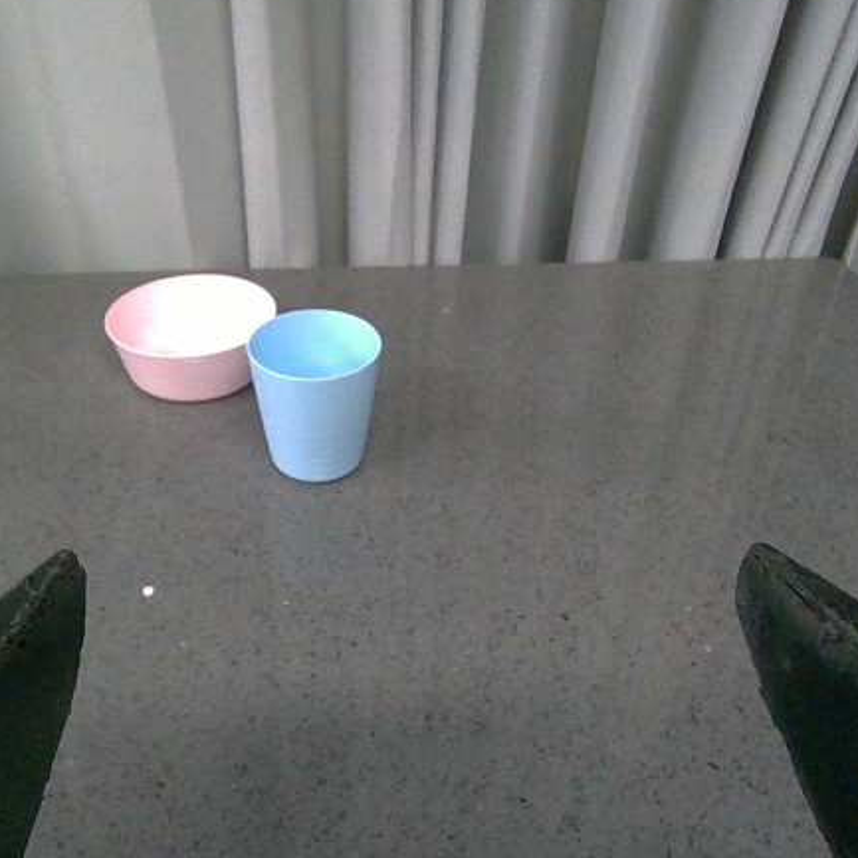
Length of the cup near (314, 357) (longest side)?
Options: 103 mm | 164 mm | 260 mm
103 mm
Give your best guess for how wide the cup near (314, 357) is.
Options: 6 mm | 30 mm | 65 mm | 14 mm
65 mm
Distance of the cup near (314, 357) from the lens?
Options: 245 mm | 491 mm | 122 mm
491 mm
